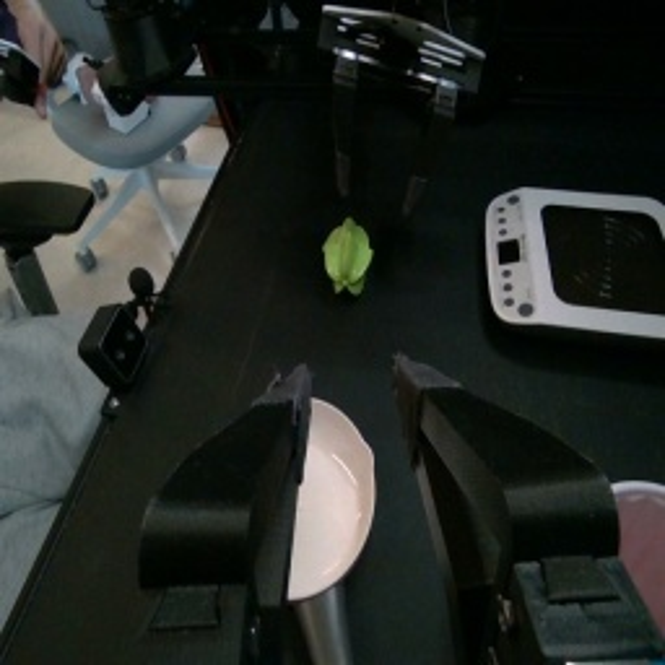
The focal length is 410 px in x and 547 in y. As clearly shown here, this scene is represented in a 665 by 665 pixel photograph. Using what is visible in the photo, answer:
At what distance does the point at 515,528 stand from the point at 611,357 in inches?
14.34

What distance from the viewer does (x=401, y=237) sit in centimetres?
46.4

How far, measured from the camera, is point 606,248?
379mm

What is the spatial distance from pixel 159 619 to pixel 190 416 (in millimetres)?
314

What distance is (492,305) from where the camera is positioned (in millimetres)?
377

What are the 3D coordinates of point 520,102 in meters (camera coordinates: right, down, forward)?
(0.252, -0.231, 0.547)

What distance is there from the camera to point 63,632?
0.911 feet

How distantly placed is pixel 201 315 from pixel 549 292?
0.336 metres

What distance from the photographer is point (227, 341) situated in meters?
0.406

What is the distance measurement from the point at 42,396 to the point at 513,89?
681mm

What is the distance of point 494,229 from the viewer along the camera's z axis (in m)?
0.417

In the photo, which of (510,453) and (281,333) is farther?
(281,333)

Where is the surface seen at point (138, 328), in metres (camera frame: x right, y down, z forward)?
(-0.189, -0.001, 0.392)

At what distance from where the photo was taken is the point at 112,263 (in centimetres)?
152.8

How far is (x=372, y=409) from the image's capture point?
35.7cm

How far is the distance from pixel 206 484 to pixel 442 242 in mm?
416

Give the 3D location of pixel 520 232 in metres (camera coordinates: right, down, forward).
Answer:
(0.185, -0.073, 0.403)

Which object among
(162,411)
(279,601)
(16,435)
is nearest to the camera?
(279,601)

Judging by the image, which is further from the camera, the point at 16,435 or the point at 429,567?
the point at 16,435

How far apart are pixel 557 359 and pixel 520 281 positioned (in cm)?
6.2

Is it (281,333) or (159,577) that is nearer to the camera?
(159,577)

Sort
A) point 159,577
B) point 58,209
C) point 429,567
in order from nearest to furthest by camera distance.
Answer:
point 159,577, point 429,567, point 58,209

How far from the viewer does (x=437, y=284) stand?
0.424 meters
